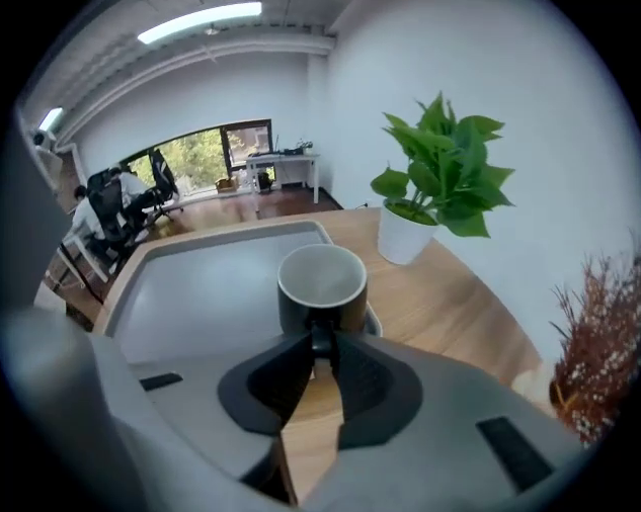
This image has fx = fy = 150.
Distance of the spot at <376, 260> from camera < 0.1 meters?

No.

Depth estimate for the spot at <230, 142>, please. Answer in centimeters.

224.3 centimeters or so.

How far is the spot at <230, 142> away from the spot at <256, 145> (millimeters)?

~528 millimeters

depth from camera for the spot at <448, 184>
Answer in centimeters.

I'd say 15.2 centimeters.

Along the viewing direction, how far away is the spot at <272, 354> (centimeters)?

The depth is 6.7 centimeters.

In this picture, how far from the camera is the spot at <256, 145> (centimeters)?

I'd say 238.6 centimeters.

